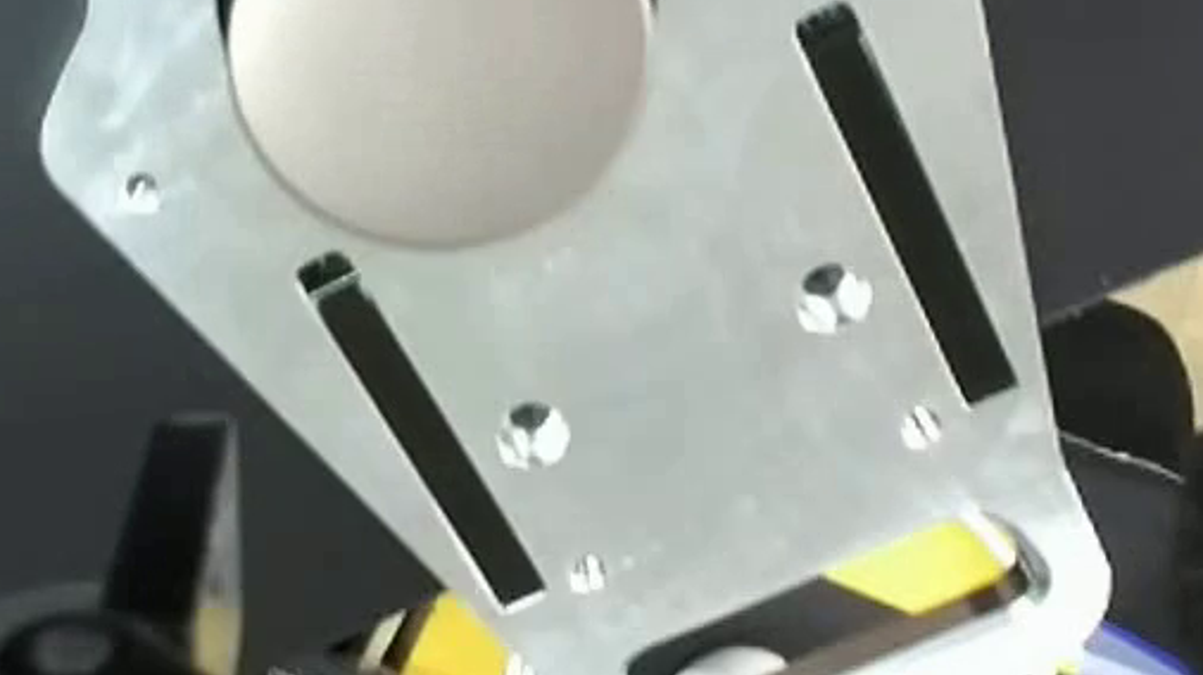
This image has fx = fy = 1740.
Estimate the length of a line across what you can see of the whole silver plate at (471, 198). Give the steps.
Physical size: about 17.4 cm
Endpoints: (137, 268), (991, 90)
Size in pixels = sqrt((991 - 137)^2 + (268 - 90)^2) = 872 px
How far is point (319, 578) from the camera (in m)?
0.412
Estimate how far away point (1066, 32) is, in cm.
35.6
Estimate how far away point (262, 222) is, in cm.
35.4
